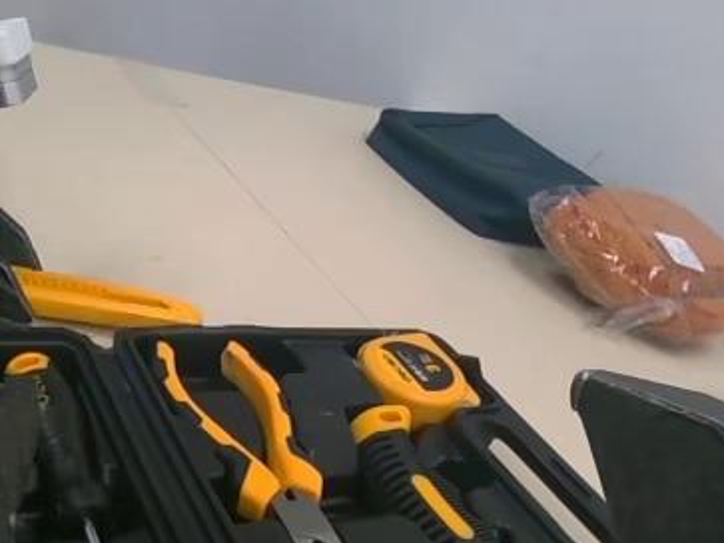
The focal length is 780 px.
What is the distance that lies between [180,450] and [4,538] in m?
0.190

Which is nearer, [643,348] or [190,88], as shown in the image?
[643,348]

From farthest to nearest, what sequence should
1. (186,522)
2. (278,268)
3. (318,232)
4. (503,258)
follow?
(503,258)
(318,232)
(278,268)
(186,522)

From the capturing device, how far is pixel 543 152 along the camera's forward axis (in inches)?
32.18

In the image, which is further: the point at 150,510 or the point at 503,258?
the point at 503,258

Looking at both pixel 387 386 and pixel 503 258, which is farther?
pixel 503 258

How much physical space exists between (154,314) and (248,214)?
7.73 inches

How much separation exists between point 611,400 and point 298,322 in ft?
1.161

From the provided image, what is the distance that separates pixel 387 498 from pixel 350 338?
10.6cm

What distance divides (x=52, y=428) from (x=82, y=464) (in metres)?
0.019

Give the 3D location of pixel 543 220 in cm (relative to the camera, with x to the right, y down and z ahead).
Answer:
(14.0, -3.9, 64.6)

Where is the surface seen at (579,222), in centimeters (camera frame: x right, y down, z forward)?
(16.3, -3.6, 62.7)

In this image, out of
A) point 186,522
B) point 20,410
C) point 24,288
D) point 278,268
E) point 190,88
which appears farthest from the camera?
point 190,88

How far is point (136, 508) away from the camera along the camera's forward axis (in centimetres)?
24.2

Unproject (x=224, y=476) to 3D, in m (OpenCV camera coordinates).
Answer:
(-0.048, 0.072, 0.268)

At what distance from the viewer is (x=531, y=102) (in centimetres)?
87.2

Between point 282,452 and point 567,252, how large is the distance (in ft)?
1.279

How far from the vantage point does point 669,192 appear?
755 mm

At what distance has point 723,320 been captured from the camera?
618mm

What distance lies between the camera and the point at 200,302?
0.421 meters

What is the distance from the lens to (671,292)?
1.943 feet

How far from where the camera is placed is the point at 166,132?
63.7 cm

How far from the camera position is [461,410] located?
0.361 metres
